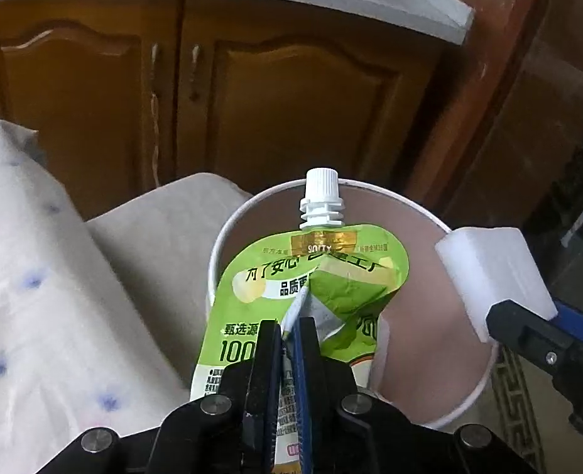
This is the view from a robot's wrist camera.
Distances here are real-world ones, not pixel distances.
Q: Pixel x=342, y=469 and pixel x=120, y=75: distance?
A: The distance of pixel x=342, y=469 from pixel x=120, y=75 is about 70.3 cm.
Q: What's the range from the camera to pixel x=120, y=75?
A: From where the picture was taken, pixel x=120, y=75 is about 60.1 cm away.
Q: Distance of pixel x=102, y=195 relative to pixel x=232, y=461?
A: The direct distance between pixel x=232, y=461 and pixel x=102, y=195 works out to 85.0 cm.
